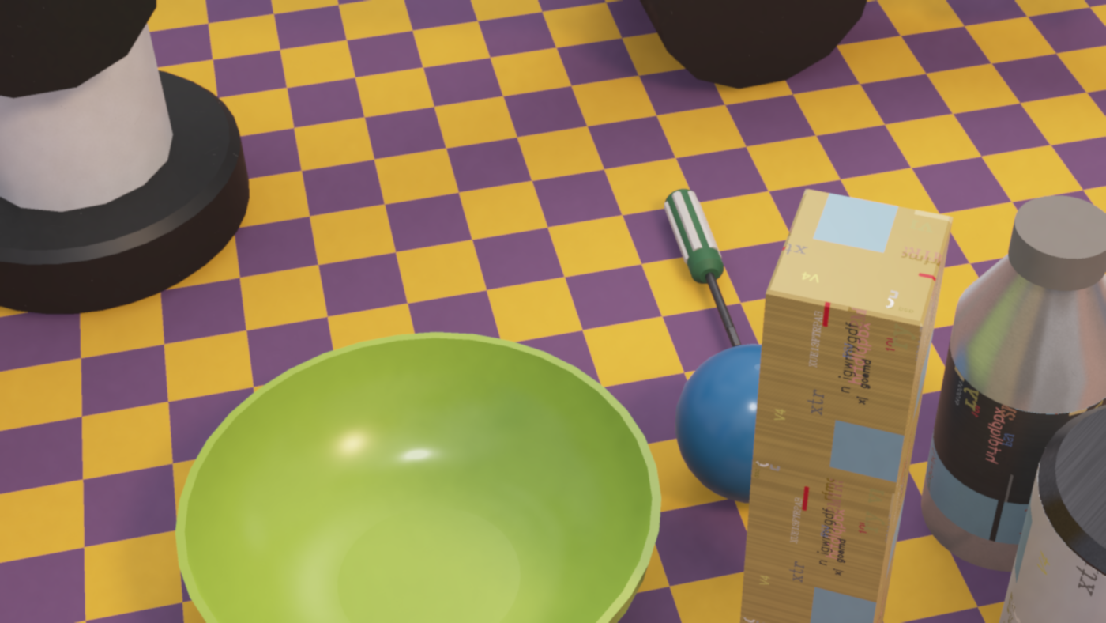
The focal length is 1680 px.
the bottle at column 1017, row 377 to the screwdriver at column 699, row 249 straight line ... 19.4 centimeters
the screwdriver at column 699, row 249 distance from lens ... 69.1 centimeters
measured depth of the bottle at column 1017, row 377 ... 52.3 centimeters
